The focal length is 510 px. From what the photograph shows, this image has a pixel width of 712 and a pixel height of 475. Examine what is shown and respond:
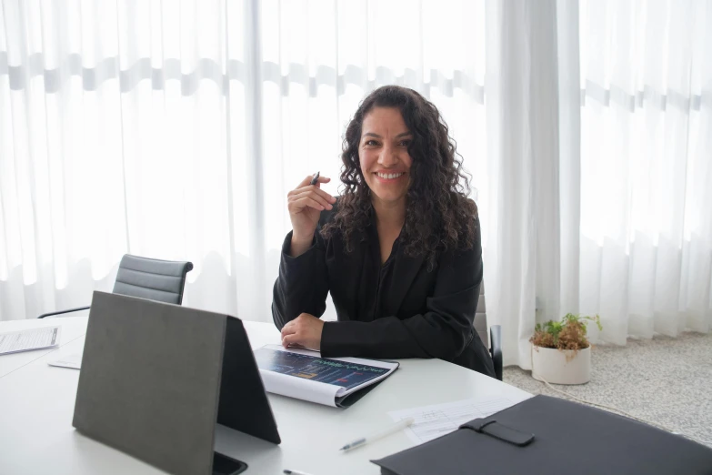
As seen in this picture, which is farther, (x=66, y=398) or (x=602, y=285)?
(x=602, y=285)

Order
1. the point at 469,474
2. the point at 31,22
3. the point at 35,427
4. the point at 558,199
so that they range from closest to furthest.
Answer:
the point at 469,474, the point at 35,427, the point at 31,22, the point at 558,199

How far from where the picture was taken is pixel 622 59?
3.39 m

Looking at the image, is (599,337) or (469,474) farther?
(599,337)

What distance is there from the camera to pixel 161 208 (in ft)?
9.09

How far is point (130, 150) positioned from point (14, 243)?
2.53ft

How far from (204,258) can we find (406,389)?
2010 mm

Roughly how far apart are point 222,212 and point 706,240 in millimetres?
3405

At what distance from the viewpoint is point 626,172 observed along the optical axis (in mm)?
3410

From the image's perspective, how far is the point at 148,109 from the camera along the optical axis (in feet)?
9.00

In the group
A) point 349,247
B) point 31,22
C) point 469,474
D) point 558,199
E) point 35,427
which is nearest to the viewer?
point 469,474

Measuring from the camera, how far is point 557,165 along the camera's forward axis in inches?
123

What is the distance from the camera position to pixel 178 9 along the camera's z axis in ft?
8.89

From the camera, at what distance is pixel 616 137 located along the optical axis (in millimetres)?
3426

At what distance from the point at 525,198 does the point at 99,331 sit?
2.71 meters

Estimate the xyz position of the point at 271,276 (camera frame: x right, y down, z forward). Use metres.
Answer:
(-0.49, 0.22, 2.92)

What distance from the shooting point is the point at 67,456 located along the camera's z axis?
2.58ft

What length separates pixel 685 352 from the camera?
3.32m

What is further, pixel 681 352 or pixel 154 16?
pixel 681 352

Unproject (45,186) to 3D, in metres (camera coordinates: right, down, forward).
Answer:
(-1.63, -0.27, 2.67)

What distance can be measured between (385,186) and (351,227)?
6.4 inches

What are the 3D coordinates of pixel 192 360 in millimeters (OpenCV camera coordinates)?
(-221, 166, 685)

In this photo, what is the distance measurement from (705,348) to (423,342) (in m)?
3.07
